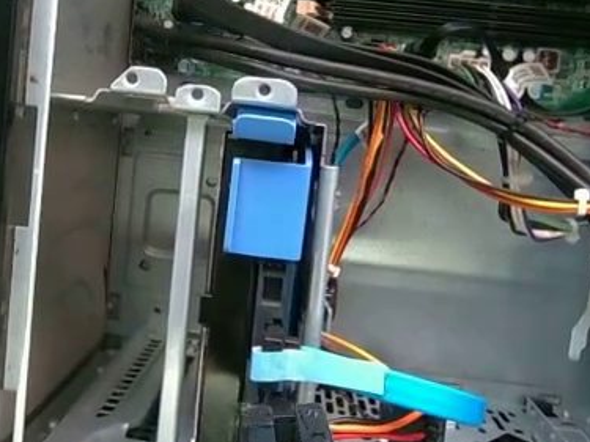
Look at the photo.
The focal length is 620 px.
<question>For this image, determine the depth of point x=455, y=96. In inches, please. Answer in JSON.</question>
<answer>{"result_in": 9.5}</answer>
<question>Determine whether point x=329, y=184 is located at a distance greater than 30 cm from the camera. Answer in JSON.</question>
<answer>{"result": false}</answer>
